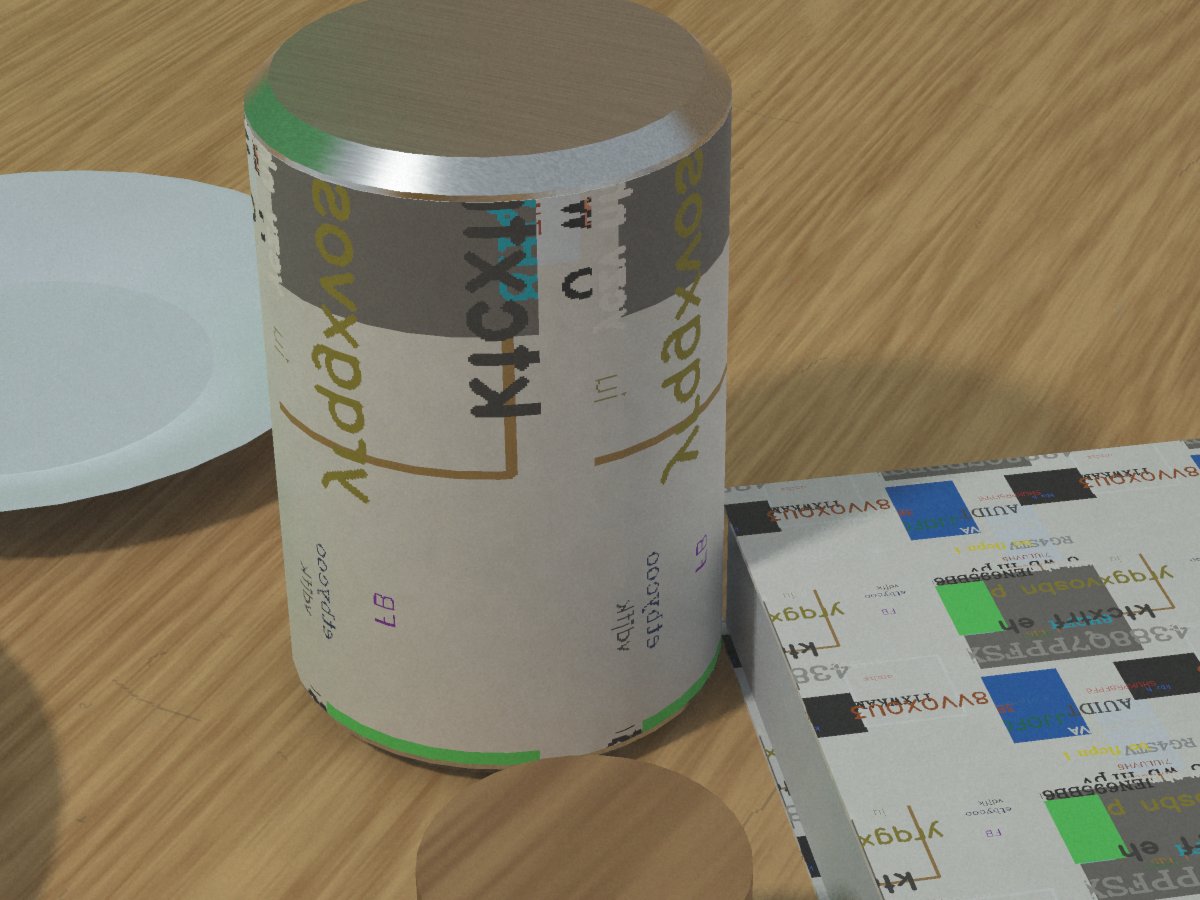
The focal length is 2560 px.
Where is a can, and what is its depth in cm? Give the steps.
Position in the image: (496, 368)
Edge pixels: (268, 386), (725, 386)
Size in the image = 725 - 268 = 457 px
Actual size: about 7.2 cm
Depth = focal length * actual size / size in the image = 2560 * 7.2 / 457 = 40.3 cm
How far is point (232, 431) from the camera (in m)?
0.480
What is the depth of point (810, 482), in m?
0.438
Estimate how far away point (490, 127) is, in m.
0.367
